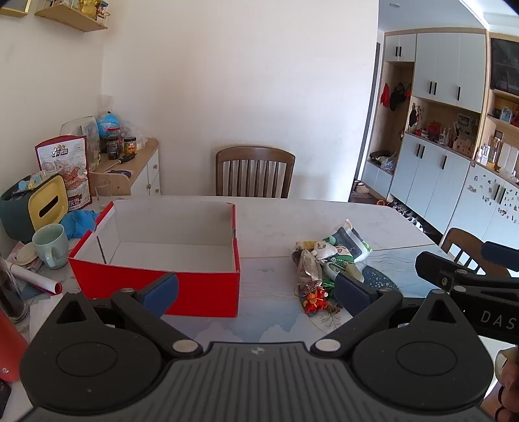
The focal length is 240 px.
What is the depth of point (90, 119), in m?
0.756
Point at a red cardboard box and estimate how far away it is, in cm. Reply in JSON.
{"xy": [202, 292], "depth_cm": 34.4}
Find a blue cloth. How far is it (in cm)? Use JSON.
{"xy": [79, 222], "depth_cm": 49.8}
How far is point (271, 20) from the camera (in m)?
1.023
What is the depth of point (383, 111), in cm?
281.5
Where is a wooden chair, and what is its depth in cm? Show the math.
Pixel: (259, 172)
Endpoints: (215, 170), (292, 172)
Size in pixels = √((292 - 215)² + (172 - 170)²) = 77 px
True size ≈ 44.2 cm
Distance = focal length × true size / size in pixels = 240 × 44.2 / 77 = 137.8 cm
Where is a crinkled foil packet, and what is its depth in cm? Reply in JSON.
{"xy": [308, 266], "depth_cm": 43.7}
